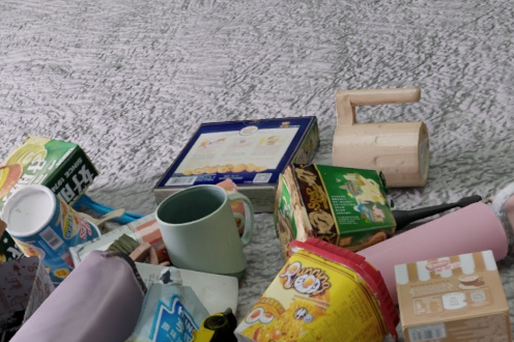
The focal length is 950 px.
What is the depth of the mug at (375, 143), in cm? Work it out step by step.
Opposite edges: (390, 88), (391, 188)
True span across the view ≈ 12.2 cm
Apparent span = √((391 - 390)² + (188 - 88)²) = 100 px
Depth = focal length · true span / apparent span = 950 · 12.2 / 100 = 115.9 cm
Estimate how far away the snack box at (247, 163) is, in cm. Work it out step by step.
Opposite edges: (165, 170), (311, 161)
True span across the view ≈ 19.7 cm
Apparent span = √((311 - 165)² + (170 - 161)²) = 146 px
Depth = focal length · true span / apparent span = 950 · 19.7 / 146 = 128.2 cm
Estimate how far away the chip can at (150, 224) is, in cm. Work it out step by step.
Opposite edges: (73, 250), (245, 264)
True span across the view ≈ 20.7 cm
Apparent span = √((245 - 73)² + (264 - 250)²) = 173 px
Depth = focal length · true span / apparent span = 950 · 20.7 / 173 = 113.7 cm
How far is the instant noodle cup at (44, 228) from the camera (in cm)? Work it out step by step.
Opposite edges: (3, 204), (74, 265)
True span across the view ≈ 11.4 cm
Apparent span = √((74 - 3)² + (265 - 204)²) = 94 px
Depth = focal length · true span / apparent span = 950 · 11.4 / 94 = 115.2 cm
